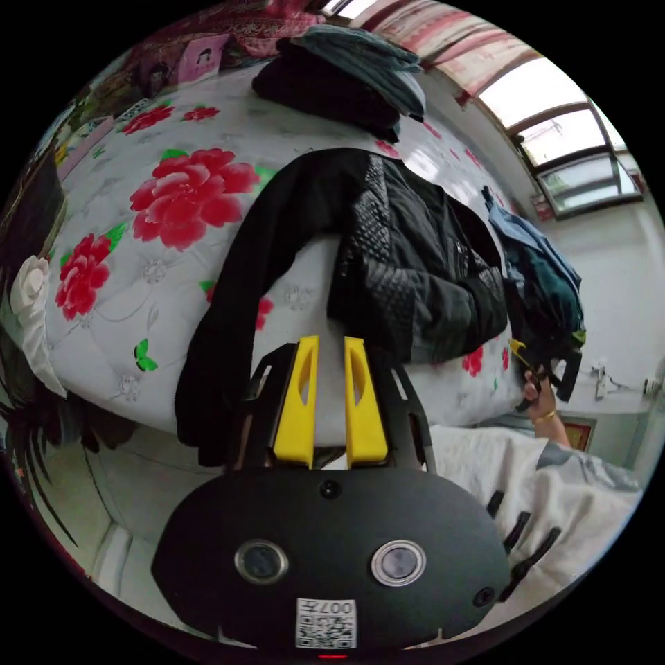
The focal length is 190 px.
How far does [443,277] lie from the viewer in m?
0.374

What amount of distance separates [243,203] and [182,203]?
0.329ft

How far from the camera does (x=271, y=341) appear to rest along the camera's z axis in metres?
0.244

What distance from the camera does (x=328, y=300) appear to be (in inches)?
10.85

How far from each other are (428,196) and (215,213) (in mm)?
517

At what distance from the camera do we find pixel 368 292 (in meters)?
0.250

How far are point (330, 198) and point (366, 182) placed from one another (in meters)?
0.128

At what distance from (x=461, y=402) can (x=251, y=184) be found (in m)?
0.625

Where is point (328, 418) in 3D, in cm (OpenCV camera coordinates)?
(-1.0, 11.2, 26.3)

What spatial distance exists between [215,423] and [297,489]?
0.193 meters

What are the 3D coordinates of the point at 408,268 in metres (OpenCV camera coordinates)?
(0.139, -0.135, 0.342)

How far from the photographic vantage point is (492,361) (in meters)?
0.494

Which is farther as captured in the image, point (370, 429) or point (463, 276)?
point (463, 276)

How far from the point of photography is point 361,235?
280mm

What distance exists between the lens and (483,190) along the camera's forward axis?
0.720m

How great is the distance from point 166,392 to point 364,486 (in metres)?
0.254

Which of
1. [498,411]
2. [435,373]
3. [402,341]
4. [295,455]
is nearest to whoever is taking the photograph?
[295,455]

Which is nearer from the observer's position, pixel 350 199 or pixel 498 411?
pixel 350 199

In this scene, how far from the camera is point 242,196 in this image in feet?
0.772

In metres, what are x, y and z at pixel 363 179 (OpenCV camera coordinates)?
(0.054, -0.311, 0.304)

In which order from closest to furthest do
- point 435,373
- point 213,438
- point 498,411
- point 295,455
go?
point 295,455 → point 213,438 → point 435,373 → point 498,411

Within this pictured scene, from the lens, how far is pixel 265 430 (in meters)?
0.066

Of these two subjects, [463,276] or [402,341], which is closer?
[402,341]
